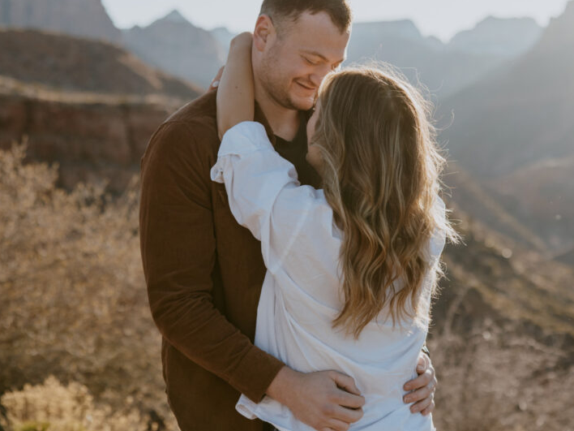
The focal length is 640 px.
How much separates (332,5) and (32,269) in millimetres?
6010

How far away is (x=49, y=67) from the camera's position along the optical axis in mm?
36416

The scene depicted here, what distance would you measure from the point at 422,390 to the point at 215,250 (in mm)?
686

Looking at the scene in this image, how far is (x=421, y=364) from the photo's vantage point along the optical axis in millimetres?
1775

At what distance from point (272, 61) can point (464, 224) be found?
75.0 feet

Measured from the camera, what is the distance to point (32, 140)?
20.1 metres

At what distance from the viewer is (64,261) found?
24.6 feet

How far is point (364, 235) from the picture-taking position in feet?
5.00

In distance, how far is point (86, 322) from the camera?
7517mm

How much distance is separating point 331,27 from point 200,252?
81 centimetres

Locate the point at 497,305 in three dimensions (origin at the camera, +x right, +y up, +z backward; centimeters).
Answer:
(616, -263, -1848)

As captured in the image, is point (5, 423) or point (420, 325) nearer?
point (420, 325)

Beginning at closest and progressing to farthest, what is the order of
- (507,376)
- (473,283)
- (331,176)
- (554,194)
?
1. (331,176)
2. (507,376)
3. (473,283)
4. (554,194)

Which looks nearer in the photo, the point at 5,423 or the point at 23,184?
the point at 5,423

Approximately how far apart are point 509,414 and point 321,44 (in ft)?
25.1

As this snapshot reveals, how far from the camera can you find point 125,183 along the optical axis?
19.9 meters

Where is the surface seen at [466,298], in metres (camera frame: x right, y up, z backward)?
(5.08, -2.34, -17.87)

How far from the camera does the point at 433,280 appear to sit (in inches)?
70.0

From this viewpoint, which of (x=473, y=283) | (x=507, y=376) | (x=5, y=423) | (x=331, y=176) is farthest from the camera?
(x=473, y=283)

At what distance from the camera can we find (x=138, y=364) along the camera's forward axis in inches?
319

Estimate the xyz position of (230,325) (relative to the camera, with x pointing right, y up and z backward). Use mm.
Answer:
(-148, -289, -1687)

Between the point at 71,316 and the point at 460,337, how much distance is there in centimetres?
591

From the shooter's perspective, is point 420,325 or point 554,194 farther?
point 554,194
